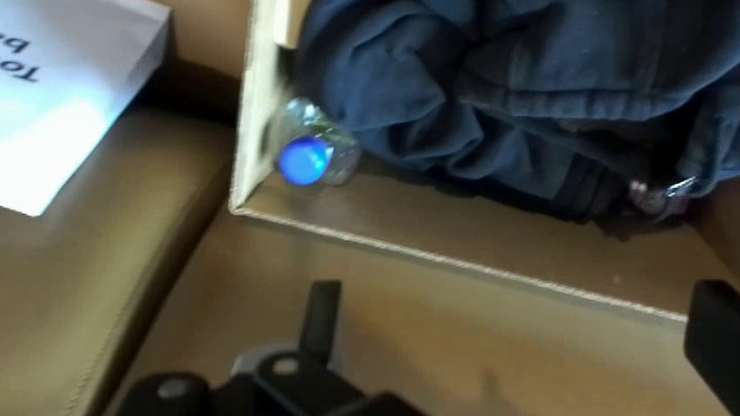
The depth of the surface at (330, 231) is 468 millimeters.
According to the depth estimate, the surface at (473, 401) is 392 millimeters from the camera.
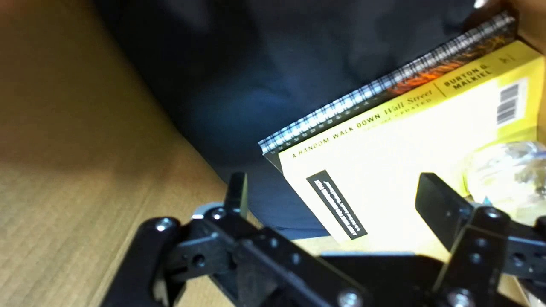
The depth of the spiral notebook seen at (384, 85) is 266 millimeters.
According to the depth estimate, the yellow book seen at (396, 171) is 291 millimeters from the camera.
